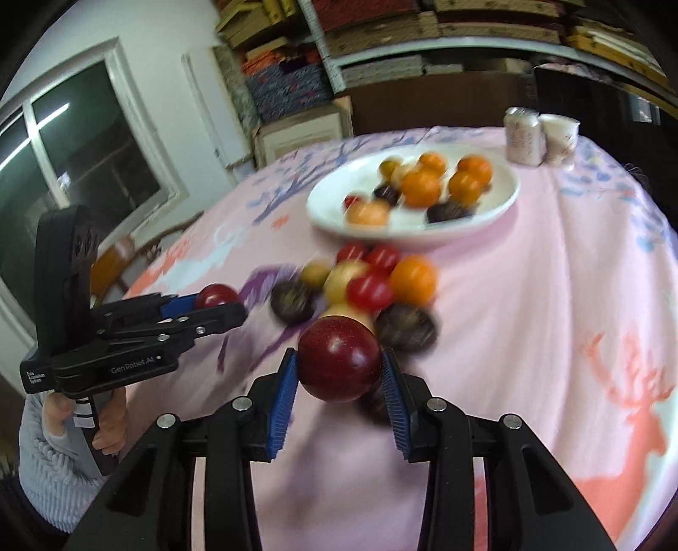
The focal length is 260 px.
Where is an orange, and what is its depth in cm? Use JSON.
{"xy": [420, 186], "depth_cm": 25.0}
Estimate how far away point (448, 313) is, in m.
0.180
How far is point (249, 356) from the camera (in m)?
0.208
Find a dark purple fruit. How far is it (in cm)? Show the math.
Pixel: (384, 192)
Opposite edges: (376, 187), (399, 200)
Span in pixels = √((399 - 376)² + (200 - 187)²) = 26 px
Actual span ≈ 3.0 cm
Distance from the camera = focal length · actual span / span in pixels = 260 · 3.0 / 26 = 30.0 cm
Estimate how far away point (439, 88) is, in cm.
80.6
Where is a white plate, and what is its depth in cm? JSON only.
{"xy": [356, 176], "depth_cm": 36.7}
